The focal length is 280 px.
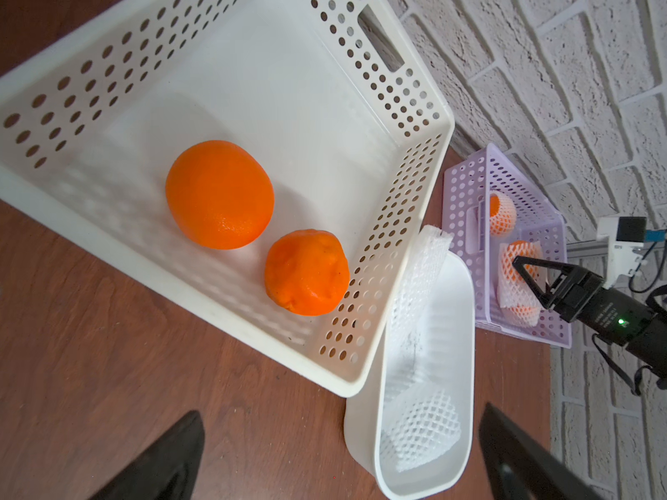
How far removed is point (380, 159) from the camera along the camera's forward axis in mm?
389

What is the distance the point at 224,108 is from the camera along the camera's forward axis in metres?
0.273

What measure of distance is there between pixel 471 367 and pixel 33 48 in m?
0.483

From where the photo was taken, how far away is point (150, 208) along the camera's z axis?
0.749 ft

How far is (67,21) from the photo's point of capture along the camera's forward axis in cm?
21.7

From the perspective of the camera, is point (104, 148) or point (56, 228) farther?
point (104, 148)

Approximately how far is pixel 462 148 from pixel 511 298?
0.278m

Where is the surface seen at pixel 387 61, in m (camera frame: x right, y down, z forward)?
(0.071, -0.226, 0.365)

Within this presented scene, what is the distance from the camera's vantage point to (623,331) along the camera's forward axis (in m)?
0.349

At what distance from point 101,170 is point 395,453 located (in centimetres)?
34.5

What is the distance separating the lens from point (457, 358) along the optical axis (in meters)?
0.355

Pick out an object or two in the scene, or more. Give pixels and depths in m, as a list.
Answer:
- white perforated basket (79, 86): 0.170 m

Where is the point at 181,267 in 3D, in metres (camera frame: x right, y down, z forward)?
(-0.123, 0.014, 0.235)

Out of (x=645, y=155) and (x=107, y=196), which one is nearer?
(x=107, y=196)

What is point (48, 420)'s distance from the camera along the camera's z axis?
0.596ft

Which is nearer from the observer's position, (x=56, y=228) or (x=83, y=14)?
(x=56, y=228)

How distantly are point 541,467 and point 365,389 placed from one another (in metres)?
0.225

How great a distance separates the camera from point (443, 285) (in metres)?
0.390
